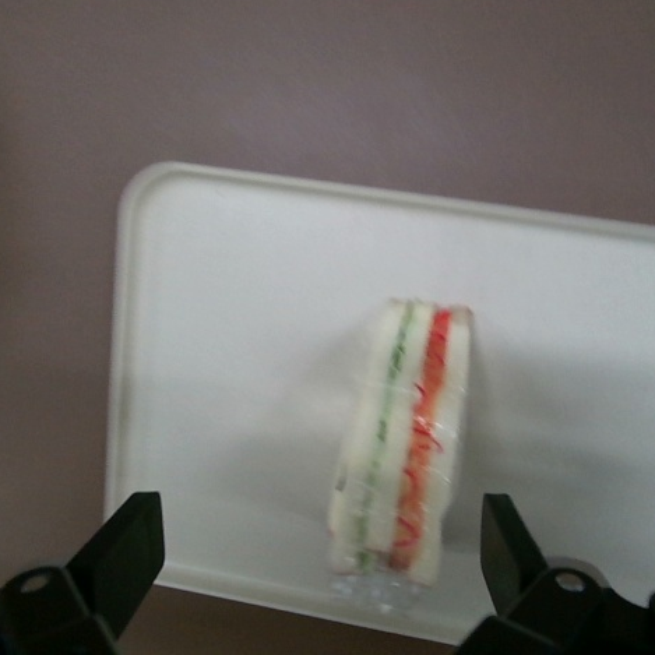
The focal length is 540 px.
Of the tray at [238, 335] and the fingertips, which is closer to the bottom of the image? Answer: The fingertips
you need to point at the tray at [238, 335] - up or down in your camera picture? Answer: up
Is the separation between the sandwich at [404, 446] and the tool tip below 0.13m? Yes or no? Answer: Yes
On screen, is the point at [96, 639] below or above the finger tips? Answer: Below
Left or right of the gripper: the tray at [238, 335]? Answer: left
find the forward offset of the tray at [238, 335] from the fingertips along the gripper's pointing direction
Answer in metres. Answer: 0.170
